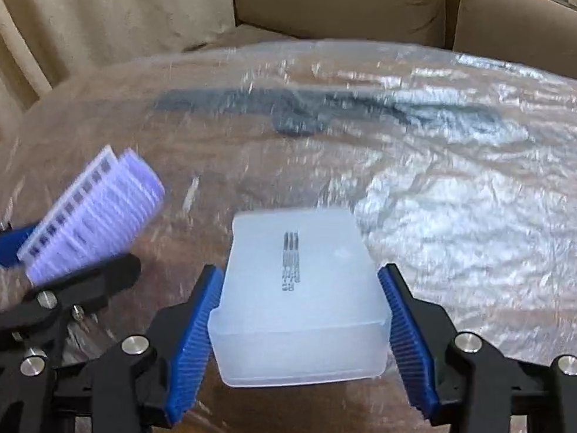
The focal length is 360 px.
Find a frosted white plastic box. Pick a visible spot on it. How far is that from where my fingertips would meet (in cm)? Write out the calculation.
Where the fingertips would meet: pixel (307, 289), depth ~ 12.9 cm
Frosted white plastic box: pixel (299, 298), depth ~ 10.0 cm
Ahead = object depth - fingertip depth = 10.0 - 12.9 = -2.9 cm
Right of the fingertips ~ -0.2 cm
Down from the fingertips ~ -0.5 cm
Distance = sqrt(ahead**2 + right**2 + down**2) = sqrt((-2.9)**2 + (-0.2)**2 + (-0.5)**2) = 2.9 cm
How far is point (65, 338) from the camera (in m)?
0.10
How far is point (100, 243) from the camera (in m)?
0.13
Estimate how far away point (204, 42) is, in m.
1.42
